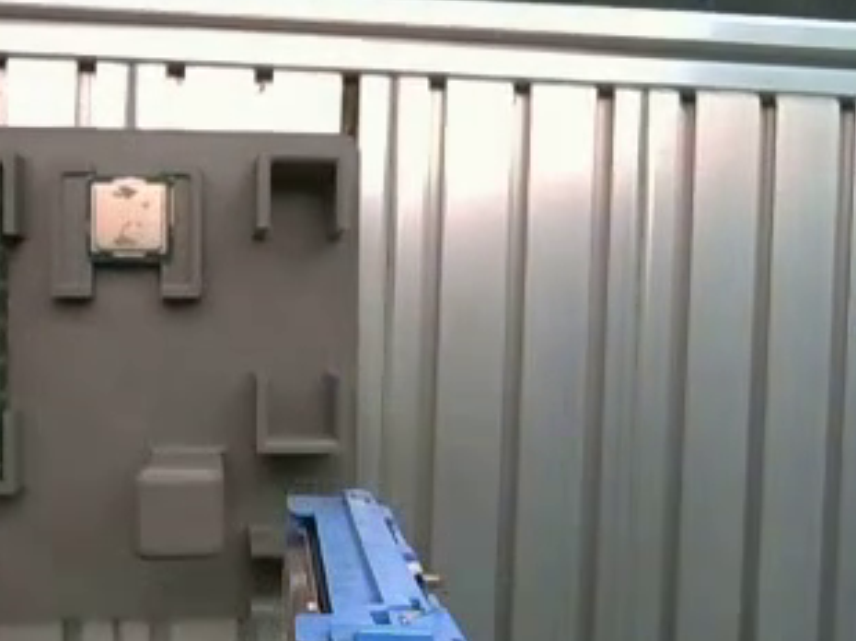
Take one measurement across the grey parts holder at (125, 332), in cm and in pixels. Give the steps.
Physical size ≈ 21.6 cm
Edges: (124, 134), (124, 617)
Size in pixels = 617 - 134 = 483 px
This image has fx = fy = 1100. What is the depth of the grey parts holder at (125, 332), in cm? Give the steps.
Distance from the camera = focal length * physical size / size in pixels = 1100 * 21.6 / 483 = 49.2 cm
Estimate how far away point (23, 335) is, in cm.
48.2
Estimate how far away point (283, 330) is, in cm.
49.2
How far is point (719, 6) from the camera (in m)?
1.387
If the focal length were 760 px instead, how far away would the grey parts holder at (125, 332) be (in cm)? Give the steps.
Distance from the camera = focal length * physical size / size in pixels = 760 * 21.6 / 483 = 34.0 cm
